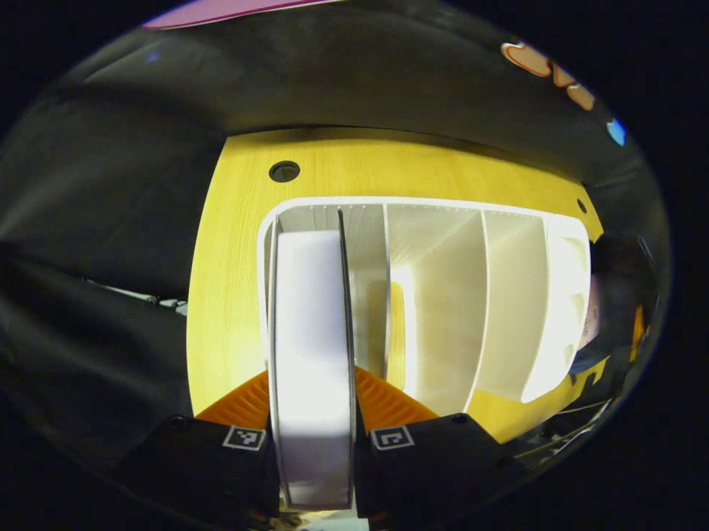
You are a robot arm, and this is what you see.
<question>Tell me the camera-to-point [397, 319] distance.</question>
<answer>That's 12.5 in.</answer>
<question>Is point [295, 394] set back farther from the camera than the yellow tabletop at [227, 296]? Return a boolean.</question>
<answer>false</answer>
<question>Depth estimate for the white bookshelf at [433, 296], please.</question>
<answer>Maybe 10.4 in.</answer>
